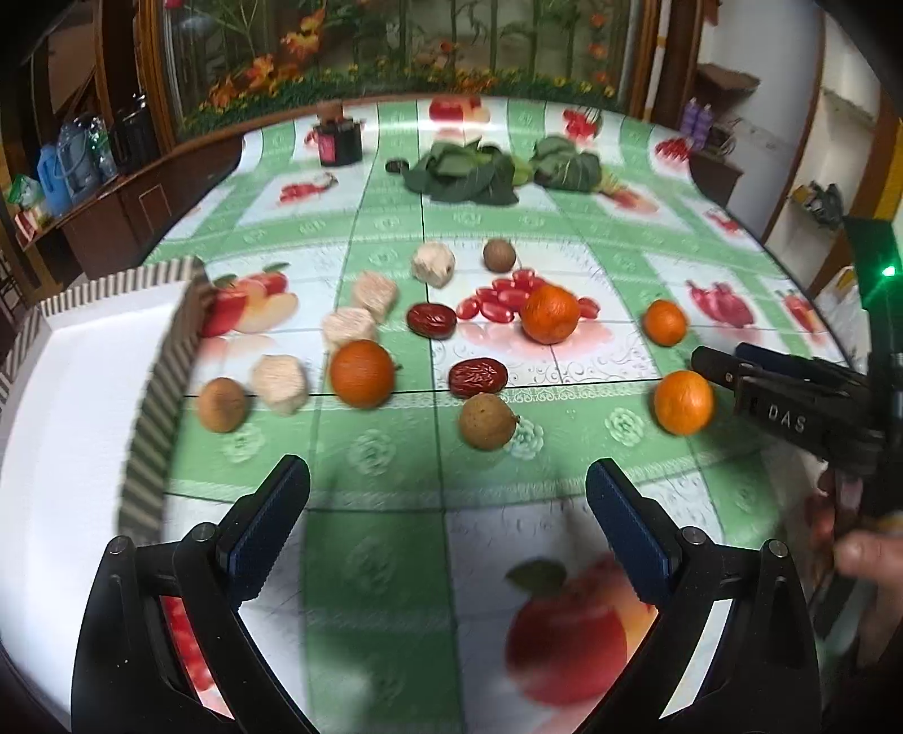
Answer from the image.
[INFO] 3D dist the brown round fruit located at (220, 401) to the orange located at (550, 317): 7 inches.
